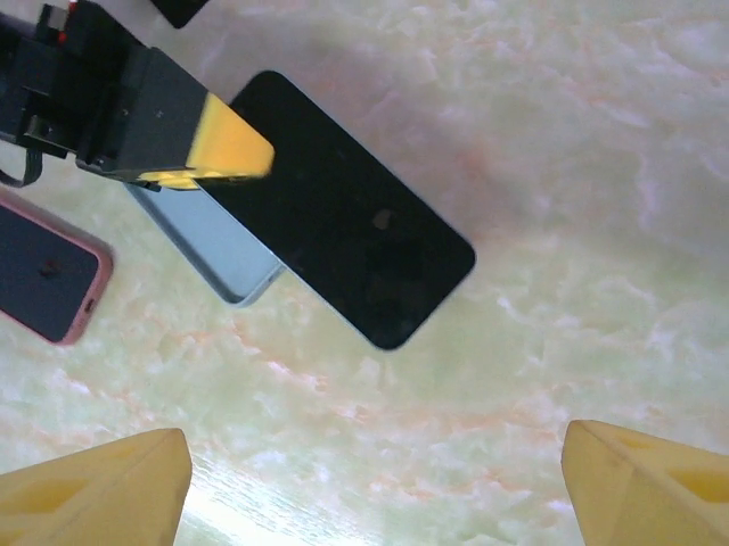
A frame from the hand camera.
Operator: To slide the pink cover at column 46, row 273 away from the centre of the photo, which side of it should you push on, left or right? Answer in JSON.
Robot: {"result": "right"}
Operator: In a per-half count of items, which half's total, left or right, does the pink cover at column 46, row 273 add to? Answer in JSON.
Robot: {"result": "left"}
